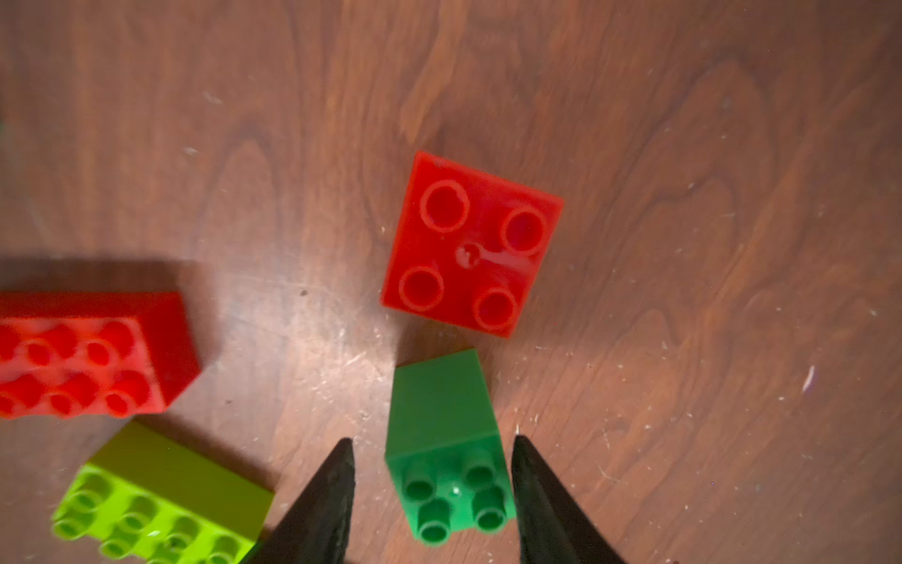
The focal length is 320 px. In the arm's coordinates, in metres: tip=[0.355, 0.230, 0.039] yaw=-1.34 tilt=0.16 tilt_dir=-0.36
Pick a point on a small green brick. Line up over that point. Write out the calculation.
Small green brick: pixel (439, 400)
Going straight down, the gripper lands at: (437, 456)
Error right in the picture ≈ 0.001 m
Error up in the picture ≈ 0.014 m
Picture right, in the arm's axes = (cos(yaw), sin(yaw)) = (cos(-1.34), sin(-1.34)) = (0.229, -0.973)
Picture up, in the arm's axes = (-sin(yaw), cos(yaw)) = (0.973, 0.229)
Move = error right * picture right + error up * picture up = 0.001 * (0.229, -0.973) + 0.014 * (0.973, 0.229) = (0.014, 0.002) m
Goal = tip + move = (0.355, 0.230) + (0.014, 0.002) = (0.369, 0.232) m
Length of the move = sqrt(0.014^2 + 0.002^2) = 0.014 m
Lined up before moving (within 0.02 m)? 0.014 < 0.02, so yes
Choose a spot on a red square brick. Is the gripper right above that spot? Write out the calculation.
Red square brick: pixel (470, 244)
Going straight down, the gripper lands at: (437, 456)
Error right in the picture ≈ 0.005 m
Error up in the picture ≈ 0.062 m
Picture right, in the arm's axes = (cos(yaw), sin(yaw)) = (cos(-1.34), sin(-1.34)) = (0.229, -0.973)
Picture up, in the arm's axes = (-sin(yaw), cos(yaw)) = (0.973, 0.229)
Move = error right * picture right + error up * picture up = 0.005 * (0.229, -0.973) + 0.062 * (0.973, 0.229) = (0.061, 0.009) m
Goal = tip + move = (0.355, 0.230) + (0.061, 0.009) = (0.416, 0.239) m
Length of the move = sqrt(0.061^2 + 0.009^2) = 0.062 m
Lined up (within 0.02 m)? 0.062 >= 0.02, so no
